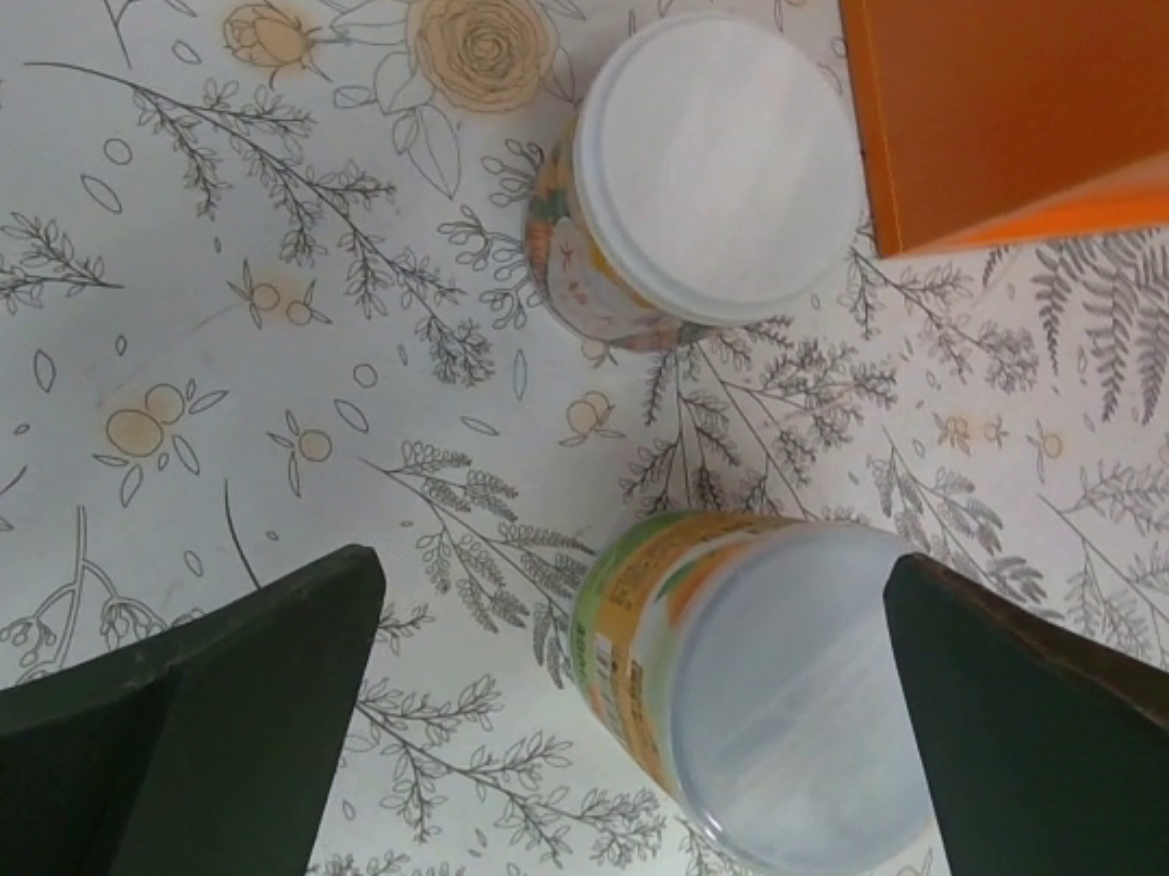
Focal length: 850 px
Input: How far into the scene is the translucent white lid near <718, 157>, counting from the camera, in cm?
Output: About 17.6 centimeters
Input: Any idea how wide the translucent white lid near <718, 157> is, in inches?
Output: About 2.5 inches
